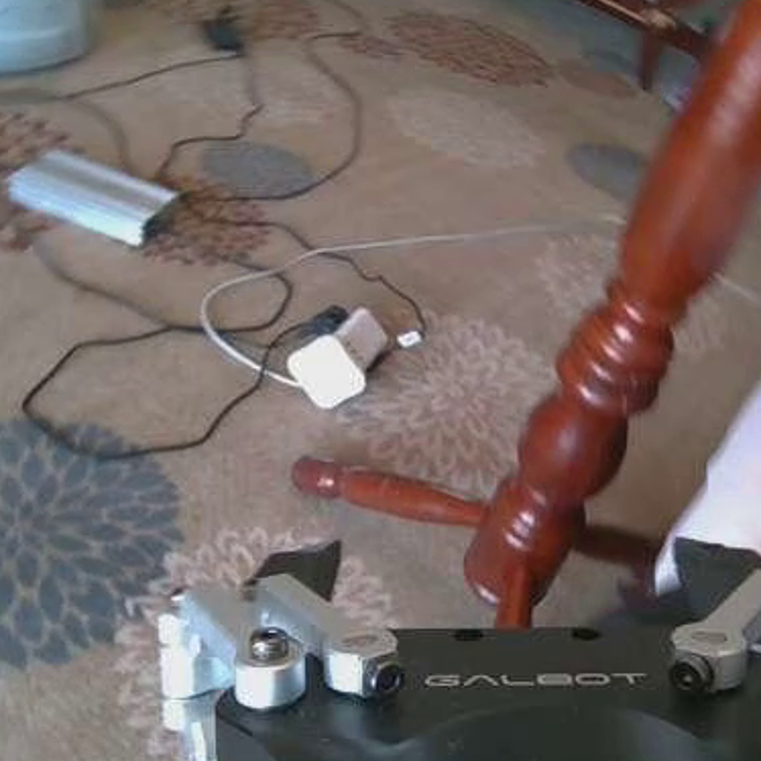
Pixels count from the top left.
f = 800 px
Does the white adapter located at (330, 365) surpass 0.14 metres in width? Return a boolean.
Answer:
false
